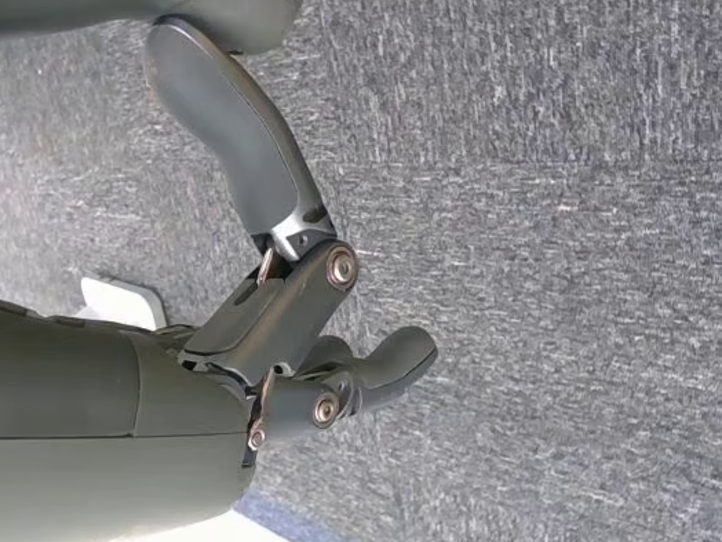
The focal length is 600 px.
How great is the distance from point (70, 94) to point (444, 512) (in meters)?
0.884

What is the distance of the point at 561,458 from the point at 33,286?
1.233m

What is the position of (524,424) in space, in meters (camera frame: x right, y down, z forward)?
(0.178, 0.168, 0.670)

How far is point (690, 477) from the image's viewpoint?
1.902ft

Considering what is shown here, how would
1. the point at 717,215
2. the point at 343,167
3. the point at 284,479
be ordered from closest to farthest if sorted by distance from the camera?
the point at 717,215 < the point at 343,167 < the point at 284,479

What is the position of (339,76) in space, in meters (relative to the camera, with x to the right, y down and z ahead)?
(-0.024, -0.212, 0.645)

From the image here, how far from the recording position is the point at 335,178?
2.294ft

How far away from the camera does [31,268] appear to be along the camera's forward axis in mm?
1331

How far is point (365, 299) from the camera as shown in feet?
2.435

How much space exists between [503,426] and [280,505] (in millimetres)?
515

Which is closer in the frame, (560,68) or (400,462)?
(560,68)

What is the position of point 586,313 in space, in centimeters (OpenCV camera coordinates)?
(21.2, 4.1, 58.2)

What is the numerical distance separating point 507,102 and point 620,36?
10.5 cm

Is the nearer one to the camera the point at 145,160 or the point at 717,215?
the point at 717,215

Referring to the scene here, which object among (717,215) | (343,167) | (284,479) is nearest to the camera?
(717,215)

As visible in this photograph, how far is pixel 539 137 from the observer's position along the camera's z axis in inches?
21.50

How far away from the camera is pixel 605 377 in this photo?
595 mm

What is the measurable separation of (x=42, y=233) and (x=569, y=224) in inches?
43.65

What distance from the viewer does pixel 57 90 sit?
0.994 metres

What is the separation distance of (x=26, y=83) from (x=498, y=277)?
0.943 meters

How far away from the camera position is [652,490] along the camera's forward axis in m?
0.607

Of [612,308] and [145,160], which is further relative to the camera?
[145,160]

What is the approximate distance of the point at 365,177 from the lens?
675 mm
